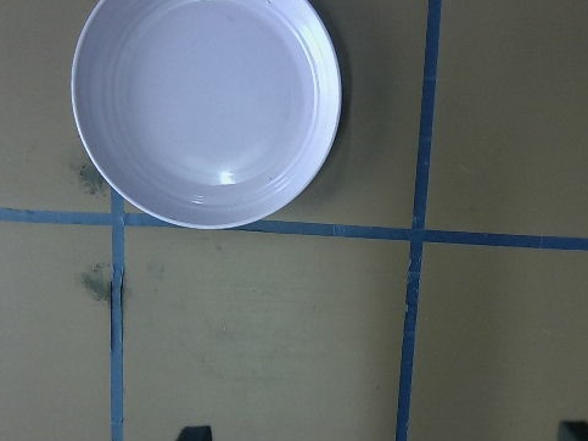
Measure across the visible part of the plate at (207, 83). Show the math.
True size ≈ 19.7 cm
Edge pixels: (72, 89), (340, 89)
Size in the image = 340 - 72 = 268 px
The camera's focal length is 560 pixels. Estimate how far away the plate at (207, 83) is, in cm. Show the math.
Depth = focal length · true size / size in the image = 560 · 19.7 / 268 = 41.2 cm
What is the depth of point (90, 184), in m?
0.449
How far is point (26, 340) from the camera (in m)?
0.469
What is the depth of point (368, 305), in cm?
45.8
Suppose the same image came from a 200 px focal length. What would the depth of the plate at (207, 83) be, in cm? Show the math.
Depth = focal length · true size / size in the image = 200 · 19.7 / 268 = 14.7 cm
